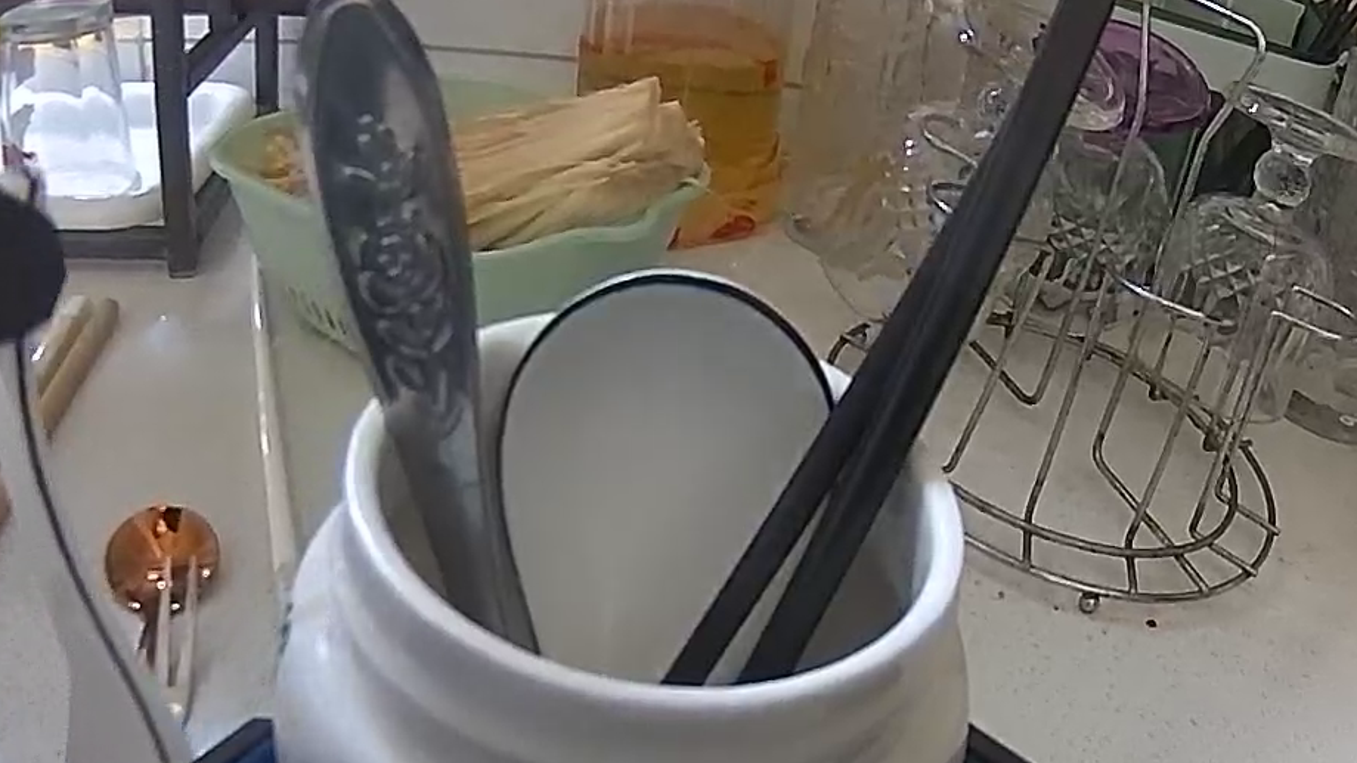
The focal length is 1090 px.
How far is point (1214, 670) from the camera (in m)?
0.282
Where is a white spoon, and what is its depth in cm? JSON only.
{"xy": [657, 433], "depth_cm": 12.2}
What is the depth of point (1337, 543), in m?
0.339
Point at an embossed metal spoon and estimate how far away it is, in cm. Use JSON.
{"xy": [384, 242], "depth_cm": 9.6}
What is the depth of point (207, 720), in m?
0.235
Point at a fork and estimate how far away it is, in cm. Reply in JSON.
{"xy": [172, 630], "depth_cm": 25.5}
